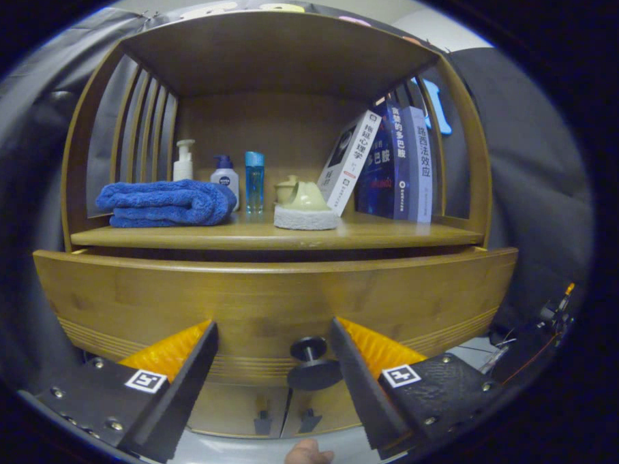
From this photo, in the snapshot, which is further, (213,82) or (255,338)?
(213,82)

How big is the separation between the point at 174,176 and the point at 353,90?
51.2cm

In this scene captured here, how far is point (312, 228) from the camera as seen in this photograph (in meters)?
0.231

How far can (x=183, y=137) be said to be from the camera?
463 mm

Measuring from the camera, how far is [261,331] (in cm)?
15.6

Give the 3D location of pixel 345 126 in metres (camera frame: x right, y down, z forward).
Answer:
(0.110, -0.331, 0.547)

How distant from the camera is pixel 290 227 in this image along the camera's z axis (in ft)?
0.767

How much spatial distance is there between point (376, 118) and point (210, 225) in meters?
0.384

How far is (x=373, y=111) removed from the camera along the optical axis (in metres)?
0.405

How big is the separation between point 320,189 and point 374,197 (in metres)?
0.123

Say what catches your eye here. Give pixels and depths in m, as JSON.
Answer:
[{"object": "blue bottle", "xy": [255, 182], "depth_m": 0.442}, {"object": "white pump bottle", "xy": [183, 161], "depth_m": 0.406}, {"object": "round mat", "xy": [305, 221], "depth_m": 0.229}, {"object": "countertop", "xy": [377, 236], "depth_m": 0.215}, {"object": "small white bottle", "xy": [225, 177], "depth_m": 0.439}, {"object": "folded blue towel", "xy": [165, 204], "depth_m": 0.217}]

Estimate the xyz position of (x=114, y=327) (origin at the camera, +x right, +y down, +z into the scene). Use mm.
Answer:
(-176, 103, 128)

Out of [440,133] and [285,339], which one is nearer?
[285,339]

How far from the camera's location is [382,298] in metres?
0.177

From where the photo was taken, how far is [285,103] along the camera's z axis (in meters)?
0.503

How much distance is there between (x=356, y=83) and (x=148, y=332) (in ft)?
2.143

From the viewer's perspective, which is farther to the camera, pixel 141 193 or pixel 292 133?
pixel 292 133

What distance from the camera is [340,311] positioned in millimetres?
169
